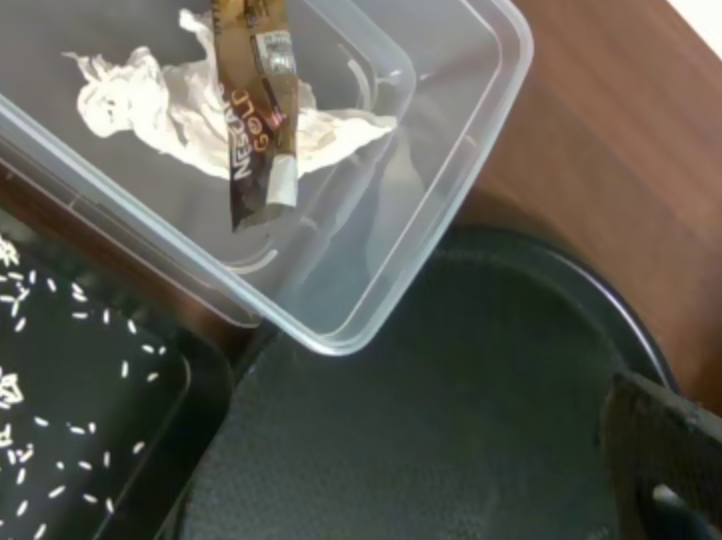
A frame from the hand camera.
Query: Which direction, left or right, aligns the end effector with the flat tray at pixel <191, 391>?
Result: left
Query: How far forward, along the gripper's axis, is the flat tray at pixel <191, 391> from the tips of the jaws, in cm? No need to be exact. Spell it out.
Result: seventeen centimetres
